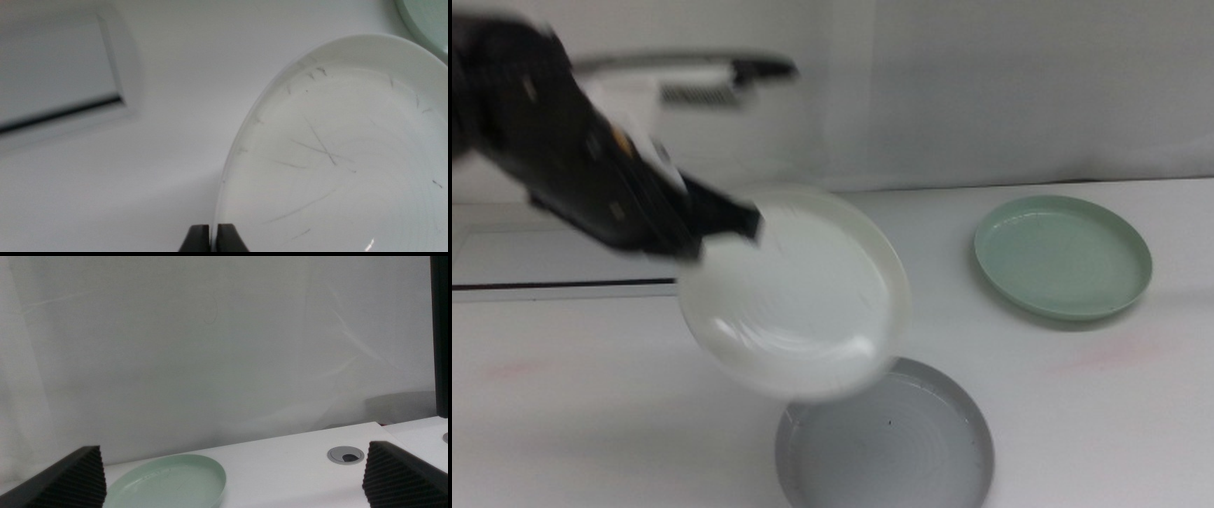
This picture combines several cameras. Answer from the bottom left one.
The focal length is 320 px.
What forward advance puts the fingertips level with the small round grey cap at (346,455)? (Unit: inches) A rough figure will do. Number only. 13
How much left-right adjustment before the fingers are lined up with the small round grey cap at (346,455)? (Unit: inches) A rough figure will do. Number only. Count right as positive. 7
